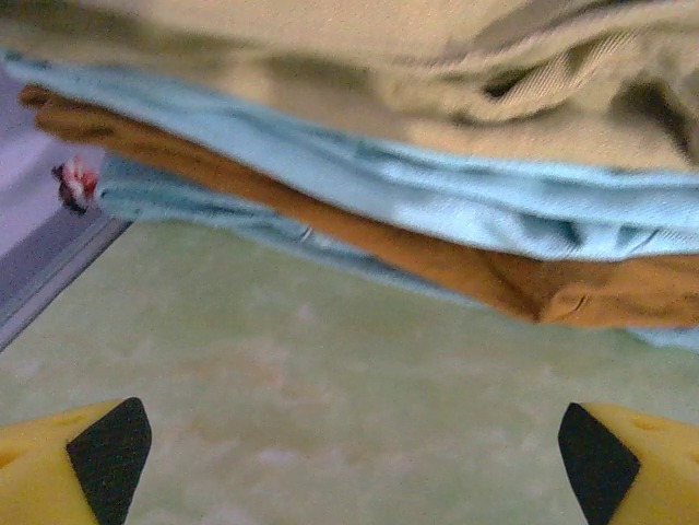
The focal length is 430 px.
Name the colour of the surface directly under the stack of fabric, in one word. Green
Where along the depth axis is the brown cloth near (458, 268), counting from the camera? 7.7 inches
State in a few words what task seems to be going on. Handling a stack of folded fabric
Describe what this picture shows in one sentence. A close-up of folded tan, light blue and brown fabric stacked on a mottled green surface, with two yellow gripper fingers with black tips at the bottom corners.
